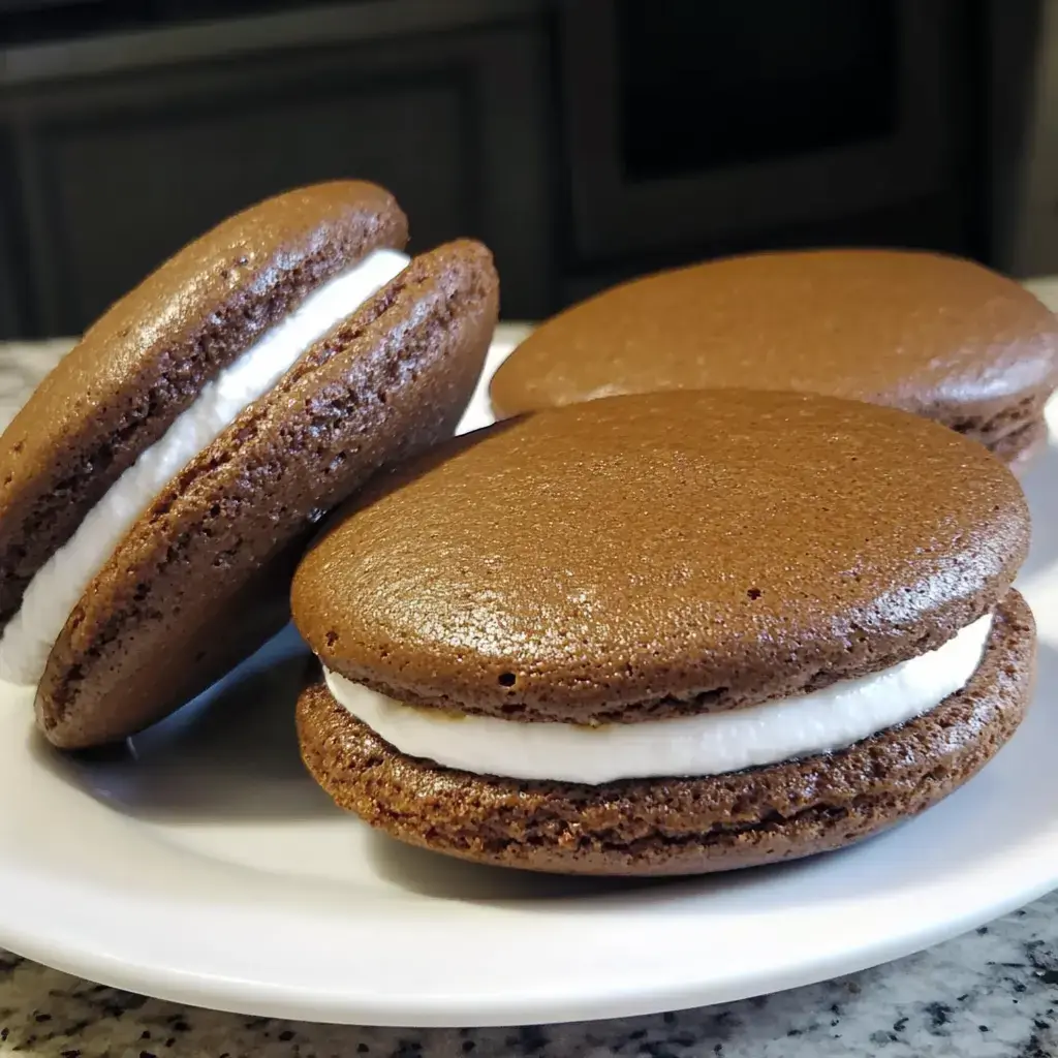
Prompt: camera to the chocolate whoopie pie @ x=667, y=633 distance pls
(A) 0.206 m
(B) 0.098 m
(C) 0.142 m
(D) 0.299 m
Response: (A) 0.206 m

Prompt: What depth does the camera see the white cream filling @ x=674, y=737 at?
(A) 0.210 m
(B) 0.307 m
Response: (A) 0.210 m

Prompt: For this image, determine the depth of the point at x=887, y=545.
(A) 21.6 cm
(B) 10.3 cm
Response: (A) 21.6 cm

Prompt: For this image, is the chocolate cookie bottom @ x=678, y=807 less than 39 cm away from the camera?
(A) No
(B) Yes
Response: (B) Yes

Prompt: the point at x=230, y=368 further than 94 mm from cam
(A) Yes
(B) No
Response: (A) Yes

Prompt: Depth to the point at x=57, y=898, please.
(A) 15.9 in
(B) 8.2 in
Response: (B) 8.2 in

